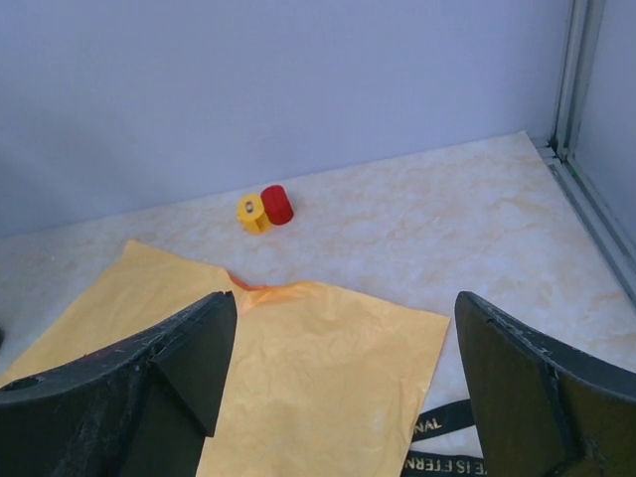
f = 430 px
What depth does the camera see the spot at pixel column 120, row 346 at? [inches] 3.9 inches
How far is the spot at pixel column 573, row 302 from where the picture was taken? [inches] 17.6 inches
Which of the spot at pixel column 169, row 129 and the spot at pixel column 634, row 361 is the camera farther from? the spot at pixel column 169, row 129
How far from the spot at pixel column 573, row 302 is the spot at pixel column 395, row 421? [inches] 9.3 inches
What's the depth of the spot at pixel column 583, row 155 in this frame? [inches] 24.3 inches
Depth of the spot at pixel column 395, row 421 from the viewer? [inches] 16.4 inches
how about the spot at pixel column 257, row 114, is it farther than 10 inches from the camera yes
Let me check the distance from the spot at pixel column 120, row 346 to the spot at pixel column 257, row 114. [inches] 24.1 inches
